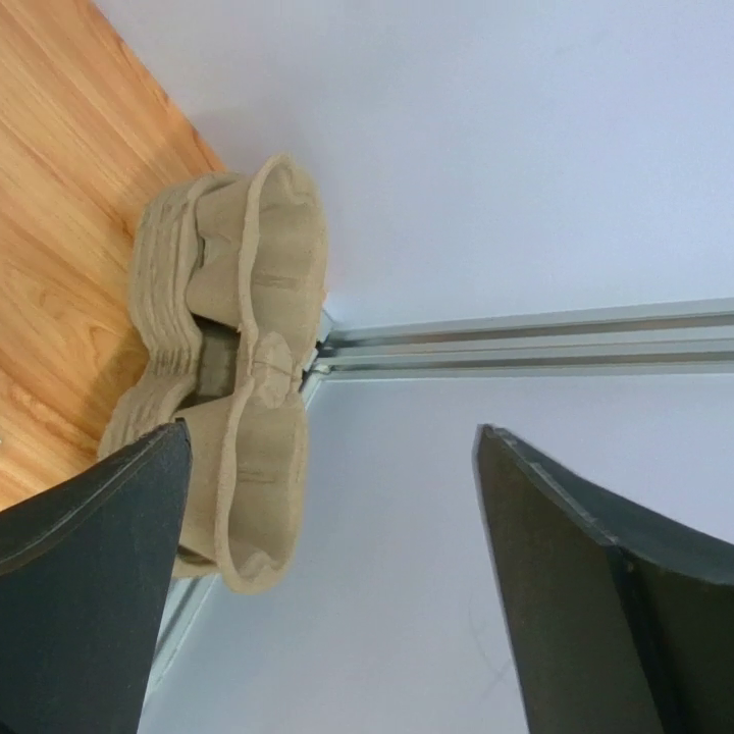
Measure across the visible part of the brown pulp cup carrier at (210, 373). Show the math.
Physical size ≈ 20.8 cm
Edges: (190, 575), (231, 174)
Size in pixels = √((231 - 190)² + (575 - 174)²) = 403 px
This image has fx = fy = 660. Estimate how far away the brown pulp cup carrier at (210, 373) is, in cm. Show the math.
Distance = focal length × physical size / size in pixels = 660 × 20.8 / 403 = 34.1 cm
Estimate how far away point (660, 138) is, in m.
0.299
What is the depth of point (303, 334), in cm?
40.4
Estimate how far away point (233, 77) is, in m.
0.384
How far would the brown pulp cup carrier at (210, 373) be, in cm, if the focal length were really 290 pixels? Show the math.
Distance = focal length × physical size / size in pixels = 290 × 20.8 / 403 = 15.0 cm
